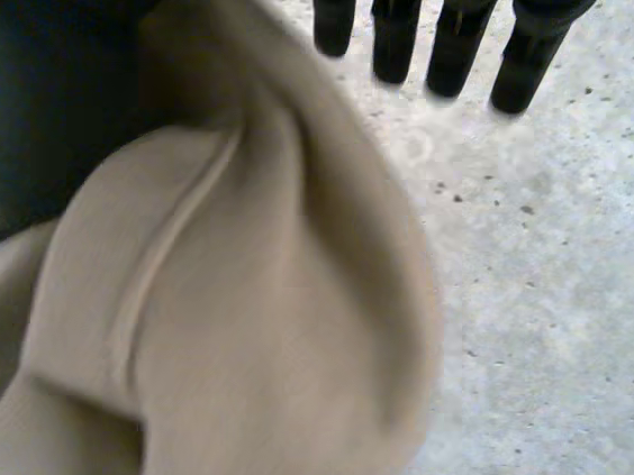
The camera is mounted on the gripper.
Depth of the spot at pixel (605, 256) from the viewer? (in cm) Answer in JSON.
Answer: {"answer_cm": 46.7}
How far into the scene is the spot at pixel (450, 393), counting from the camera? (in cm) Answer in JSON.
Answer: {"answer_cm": 48.7}
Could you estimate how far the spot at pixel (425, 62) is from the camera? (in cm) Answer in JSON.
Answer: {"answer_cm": 49.5}
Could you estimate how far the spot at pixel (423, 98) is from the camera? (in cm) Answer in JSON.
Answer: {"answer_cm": 49.5}
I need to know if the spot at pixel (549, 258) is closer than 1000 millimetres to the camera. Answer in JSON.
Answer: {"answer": true}
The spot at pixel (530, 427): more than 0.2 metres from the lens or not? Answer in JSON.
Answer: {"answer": true}
